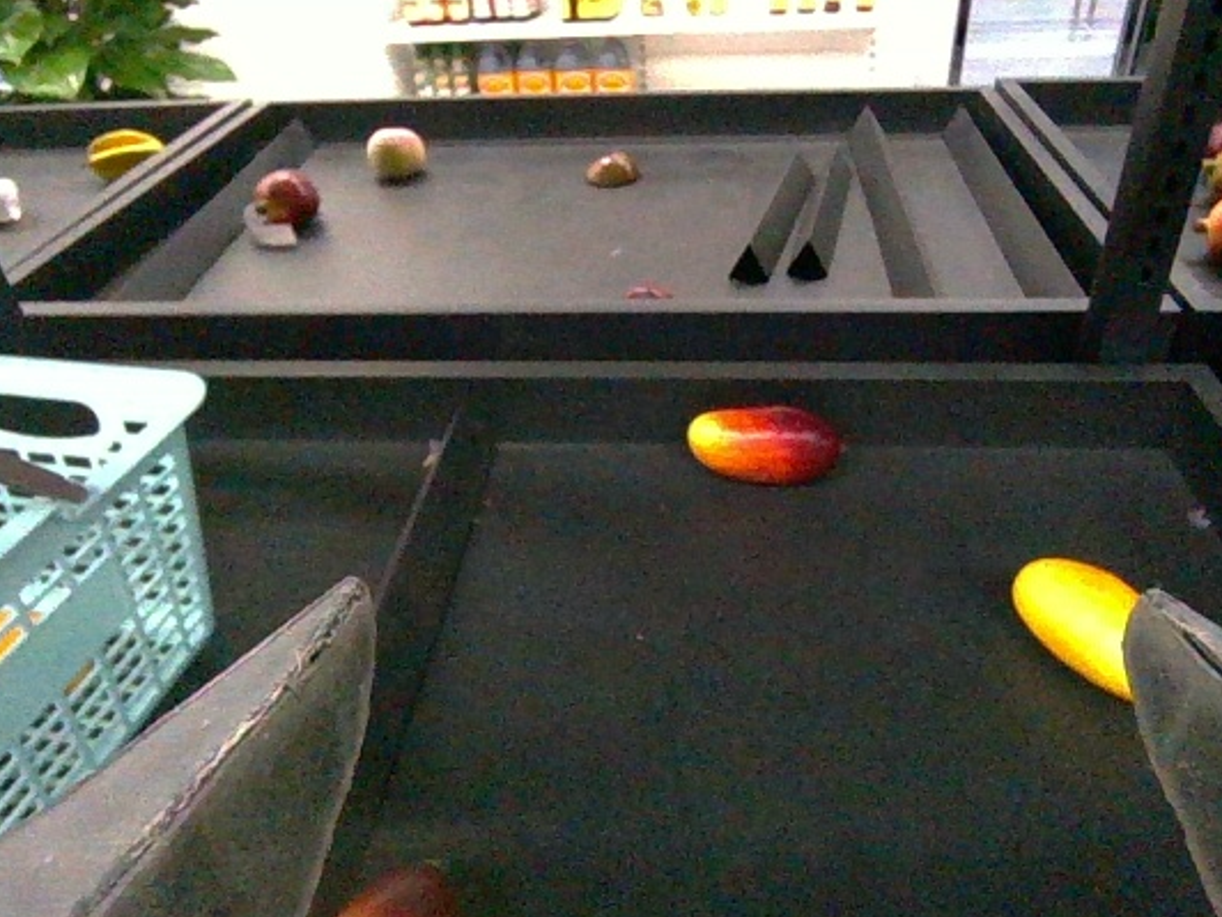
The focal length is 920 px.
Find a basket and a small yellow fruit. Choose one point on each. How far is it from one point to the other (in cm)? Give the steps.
Basket: at (72, 607), depth ~ 46.0 cm
Small yellow fruit: at (1073, 603), depth ~ 58.3 cm
Offset in the image plane ~ 56.2 cm
Depth offset = 58.3 - 46.0 = 12.3 cm
Distance = sqrt(offset in the image plane**2 + depth offset**2) = sqrt(56.2**2 + 12.3**2) = 57.5 cm
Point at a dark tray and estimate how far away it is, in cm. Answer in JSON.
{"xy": [690, 711], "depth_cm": 58.0}
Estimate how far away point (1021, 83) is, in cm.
150.3
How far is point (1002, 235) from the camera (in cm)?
113.5
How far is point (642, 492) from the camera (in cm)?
75.4
